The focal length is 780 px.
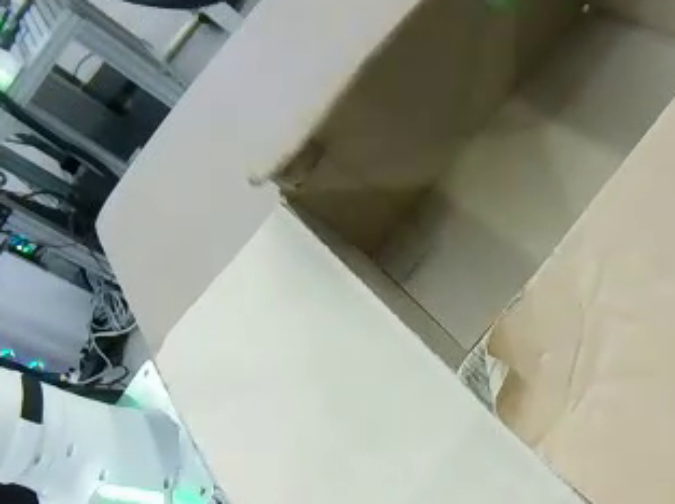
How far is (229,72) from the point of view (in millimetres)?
829

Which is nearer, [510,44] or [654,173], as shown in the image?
[654,173]

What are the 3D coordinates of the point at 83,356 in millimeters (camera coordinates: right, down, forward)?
(-833, 322, 2435)

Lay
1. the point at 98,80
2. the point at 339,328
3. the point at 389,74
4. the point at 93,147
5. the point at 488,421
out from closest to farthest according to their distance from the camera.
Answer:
the point at 488,421
the point at 339,328
the point at 389,74
the point at 93,147
the point at 98,80

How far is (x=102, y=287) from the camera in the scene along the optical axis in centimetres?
242.5

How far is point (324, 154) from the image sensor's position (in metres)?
0.497

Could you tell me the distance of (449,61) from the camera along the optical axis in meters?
0.499

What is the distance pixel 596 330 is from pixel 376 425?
0.465 ft

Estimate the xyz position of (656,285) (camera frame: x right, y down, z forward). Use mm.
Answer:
(109, 10, 252)

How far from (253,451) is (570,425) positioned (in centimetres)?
20.4

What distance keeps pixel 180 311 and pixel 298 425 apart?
32.0 centimetres

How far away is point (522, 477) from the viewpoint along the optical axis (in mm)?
305

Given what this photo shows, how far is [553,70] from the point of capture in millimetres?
520

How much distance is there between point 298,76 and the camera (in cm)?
73.3

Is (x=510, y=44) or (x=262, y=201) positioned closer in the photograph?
(x=510, y=44)

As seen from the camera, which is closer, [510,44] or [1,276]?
[510,44]

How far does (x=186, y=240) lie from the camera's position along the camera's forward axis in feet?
2.409

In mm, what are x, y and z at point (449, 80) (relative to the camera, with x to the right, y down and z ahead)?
(72, -115, 506)

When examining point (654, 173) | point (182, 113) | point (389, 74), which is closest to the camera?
point (654, 173)

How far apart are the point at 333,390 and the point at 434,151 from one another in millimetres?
207

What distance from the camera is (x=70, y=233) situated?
86.89 inches

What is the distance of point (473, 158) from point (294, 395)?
220mm

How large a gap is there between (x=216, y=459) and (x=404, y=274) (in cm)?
18.5
